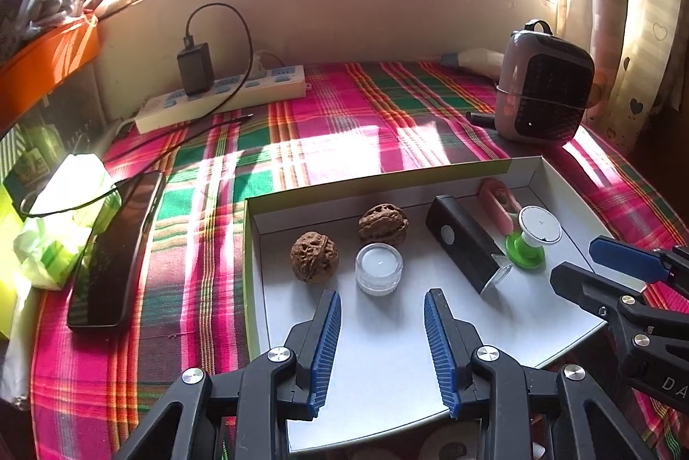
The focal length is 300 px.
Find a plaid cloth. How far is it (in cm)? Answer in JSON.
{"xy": [215, 328], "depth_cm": 14.6}
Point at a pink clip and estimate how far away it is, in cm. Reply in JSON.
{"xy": [496, 201], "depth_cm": 21.0}
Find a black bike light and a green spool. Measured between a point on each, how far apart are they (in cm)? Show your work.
Black bike light: pixel (465, 244), depth ≈ 17.5 cm
Green spool: pixel (528, 237), depth ≈ 18.2 cm
Gap across the image ≈ 4.8 cm
Depth gap = 18.2 − 17.5 = 0.7 cm
Distance = √(gap across the image² + depth gap²) = √(4.8² + 0.7²) = 4.9 cm
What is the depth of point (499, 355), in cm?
7.6
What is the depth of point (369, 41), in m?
0.45
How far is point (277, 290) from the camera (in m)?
0.17
